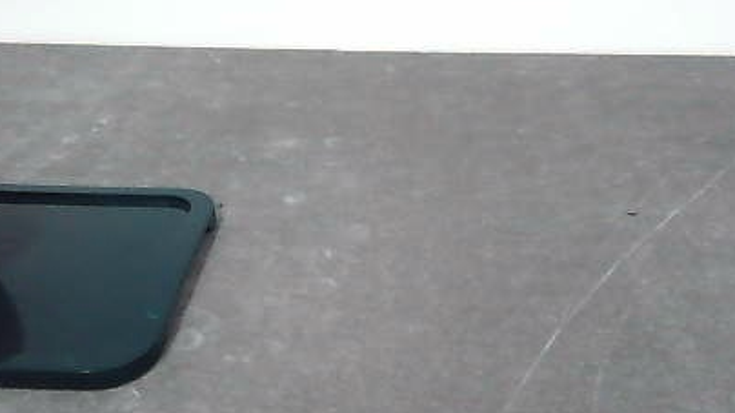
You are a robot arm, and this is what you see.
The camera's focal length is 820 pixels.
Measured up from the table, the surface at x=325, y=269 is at 0.0 cm.
